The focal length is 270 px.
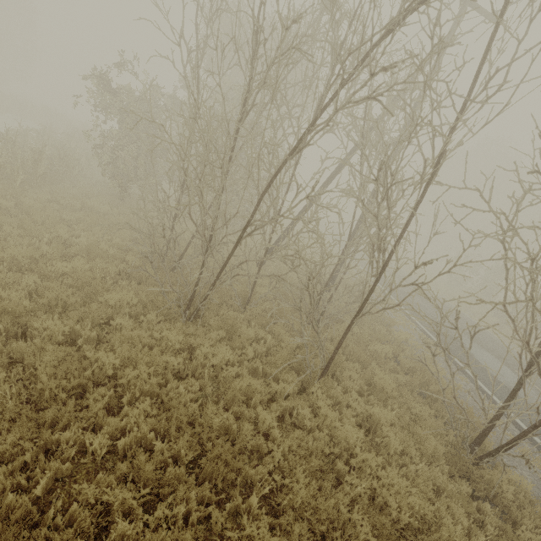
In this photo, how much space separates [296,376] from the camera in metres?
6.72

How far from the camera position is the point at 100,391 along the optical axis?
14.3 ft

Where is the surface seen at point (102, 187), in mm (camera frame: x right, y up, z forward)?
(-8665, 4300, 13969)

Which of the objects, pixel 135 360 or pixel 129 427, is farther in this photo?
pixel 135 360

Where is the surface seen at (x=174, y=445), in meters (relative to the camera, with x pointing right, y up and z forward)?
(-1.46, -2.65, 4.11)

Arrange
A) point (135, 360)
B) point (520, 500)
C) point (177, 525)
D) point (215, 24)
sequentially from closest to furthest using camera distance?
point (177, 525), point (135, 360), point (520, 500), point (215, 24)

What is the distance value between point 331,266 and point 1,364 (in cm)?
1572

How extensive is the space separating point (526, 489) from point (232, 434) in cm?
693

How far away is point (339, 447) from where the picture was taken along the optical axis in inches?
206

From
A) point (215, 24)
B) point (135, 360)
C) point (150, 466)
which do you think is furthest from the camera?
point (215, 24)

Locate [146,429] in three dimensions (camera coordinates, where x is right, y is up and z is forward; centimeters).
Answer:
(-187, -241, 409)

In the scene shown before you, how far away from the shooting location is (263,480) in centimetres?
407

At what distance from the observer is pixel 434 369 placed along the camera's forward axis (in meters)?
8.65

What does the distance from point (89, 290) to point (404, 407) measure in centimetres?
829

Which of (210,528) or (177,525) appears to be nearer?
(177,525)

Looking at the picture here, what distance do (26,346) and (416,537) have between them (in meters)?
7.37

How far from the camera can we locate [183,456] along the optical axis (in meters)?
4.03

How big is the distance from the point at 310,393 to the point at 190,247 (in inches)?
310

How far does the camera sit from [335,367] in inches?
292

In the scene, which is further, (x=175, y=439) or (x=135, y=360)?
(x=135, y=360)
